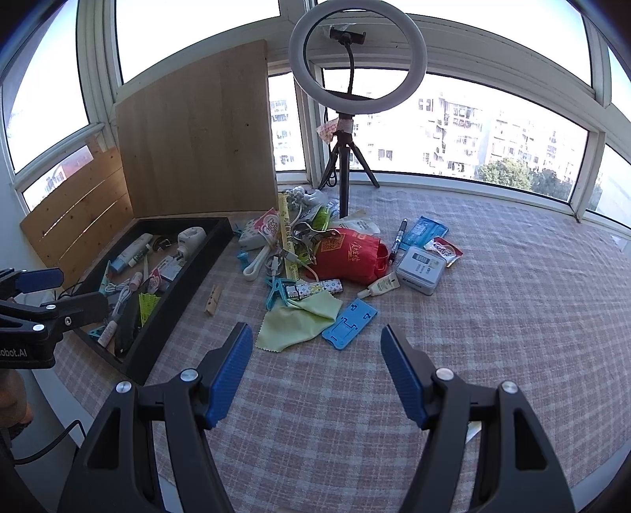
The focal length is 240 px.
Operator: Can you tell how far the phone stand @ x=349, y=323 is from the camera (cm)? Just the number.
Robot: 31.1
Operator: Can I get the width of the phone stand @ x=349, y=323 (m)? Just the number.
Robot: 0.037
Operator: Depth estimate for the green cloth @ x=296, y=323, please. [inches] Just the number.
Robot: 12.3
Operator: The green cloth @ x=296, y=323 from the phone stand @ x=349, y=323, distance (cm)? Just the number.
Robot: 7.0
